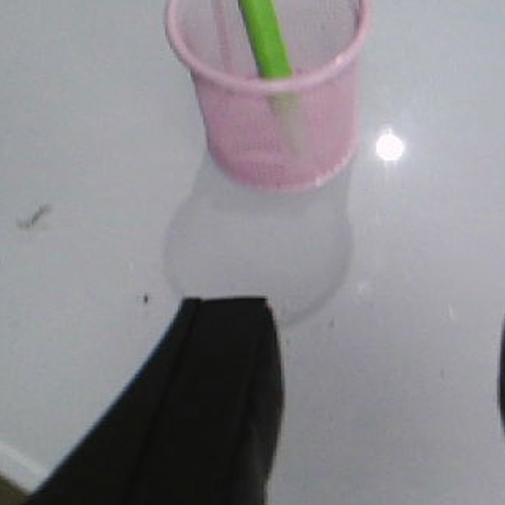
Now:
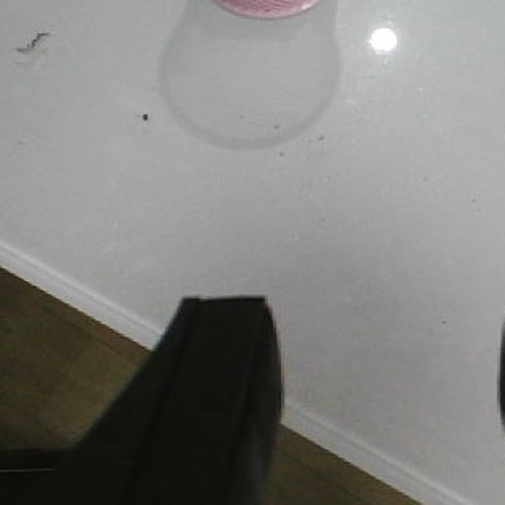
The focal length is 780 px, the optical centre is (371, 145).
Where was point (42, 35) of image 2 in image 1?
[43, 211]
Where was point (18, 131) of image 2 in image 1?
[10, 311]
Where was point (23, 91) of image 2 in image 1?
[19, 266]
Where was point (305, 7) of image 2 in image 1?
[318, 181]
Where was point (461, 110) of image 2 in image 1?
[478, 299]
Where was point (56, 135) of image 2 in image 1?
[49, 317]
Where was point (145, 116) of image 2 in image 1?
[146, 297]
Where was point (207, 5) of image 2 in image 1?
[217, 176]
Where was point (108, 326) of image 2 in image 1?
out of view
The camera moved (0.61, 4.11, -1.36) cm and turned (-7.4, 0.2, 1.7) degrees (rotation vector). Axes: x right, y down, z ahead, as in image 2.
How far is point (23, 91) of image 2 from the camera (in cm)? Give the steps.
In image 1: (19, 266)
Lens distortion: small
With the camera's turn undone = (19, 266) rotated by (7.4, -0.2, -1.7) degrees = (22, 175)
Disparity in y = 175 - 91 = 84 px
Pixels from centre = 175 - 145 = 30 px
Depth = (focal length * move down - pixels from centre * move ahead) / disparity = (780 * 4.11 - 30 * (-1.36)) / 84 = (3205.8 - (-40.8)) / 84 = 3246.6 / 84 = 38.6 cm
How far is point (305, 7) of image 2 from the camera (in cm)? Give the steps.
In image 1: (318, 181)
Lens distortion: small
With the camera's turn undone = (318, 181) rotated by (7.4, -0.2, -1.7) degrees = (315, 82)
Disparity in y = 82 - 7 = 75 px
Pixels from centre = 82 - 145 = -63 px
Depth = (focal length * move down - pixels from centre * move ahead) / disparity = (780 * 4.11 - (-63) * (-1.36)) / 75 = (3205.8 - 85.68) / 75 = 3120.12 / 75 = 41.6 cm
